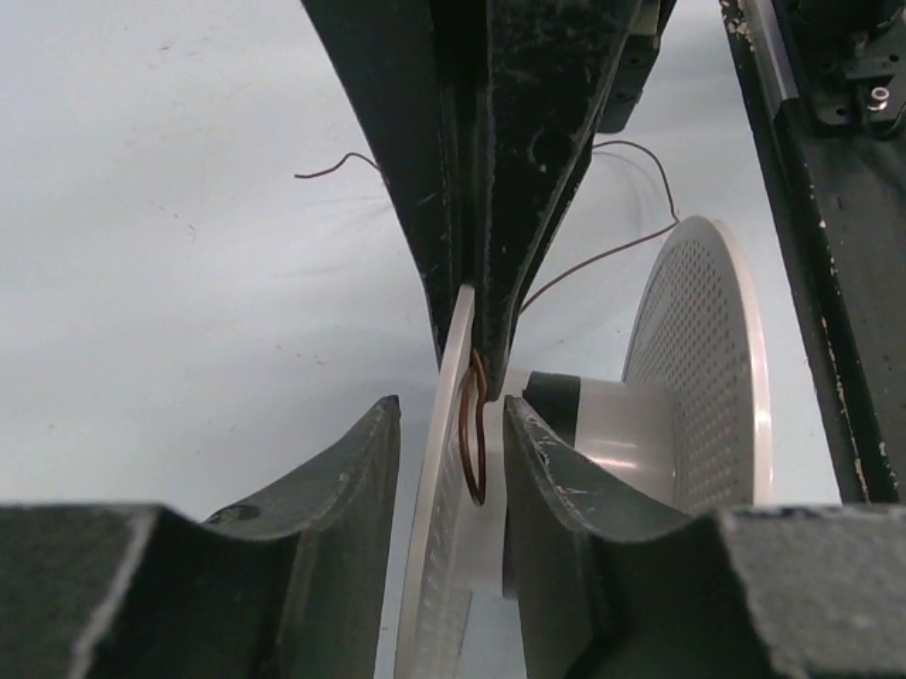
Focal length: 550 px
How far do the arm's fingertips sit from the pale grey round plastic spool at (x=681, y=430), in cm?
6.7
